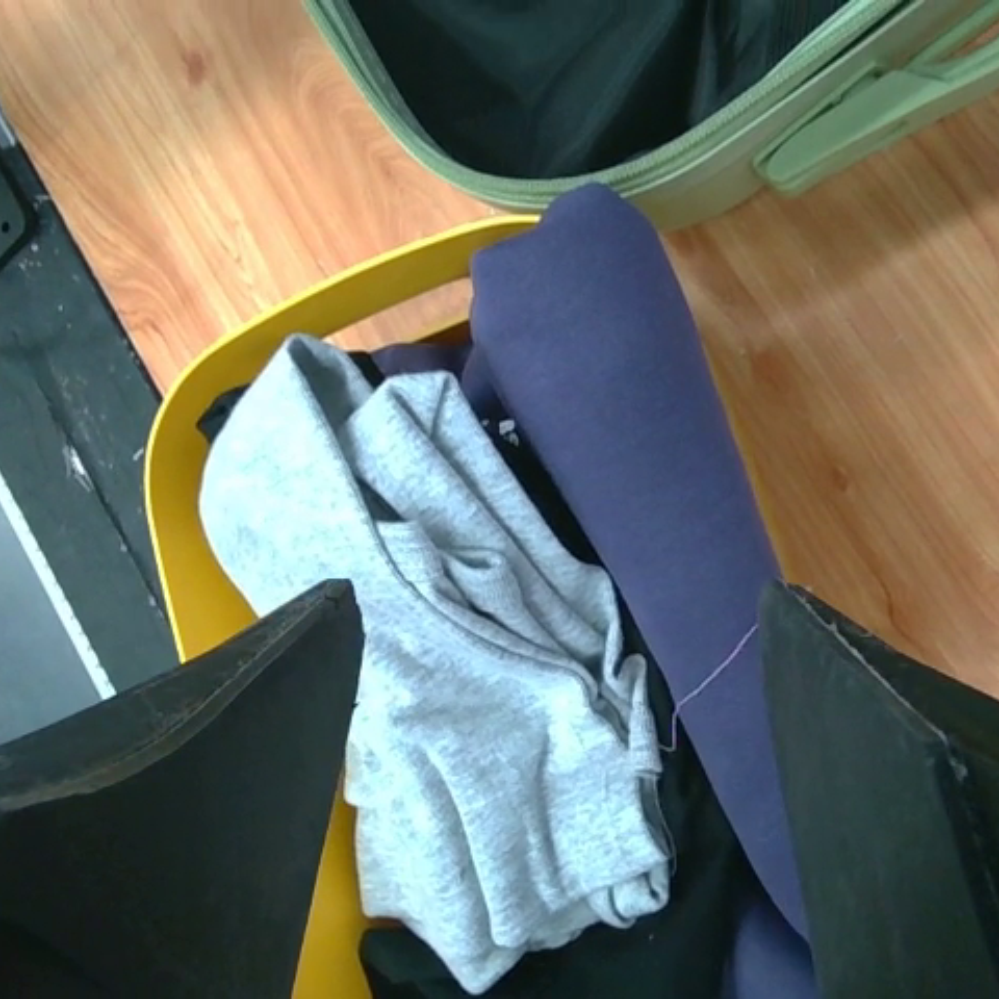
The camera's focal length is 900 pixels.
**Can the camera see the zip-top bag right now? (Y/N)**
N

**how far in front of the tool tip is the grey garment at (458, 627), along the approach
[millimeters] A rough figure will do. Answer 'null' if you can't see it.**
37 millimetres

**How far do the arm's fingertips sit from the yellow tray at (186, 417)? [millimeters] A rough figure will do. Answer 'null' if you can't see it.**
220 millimetres

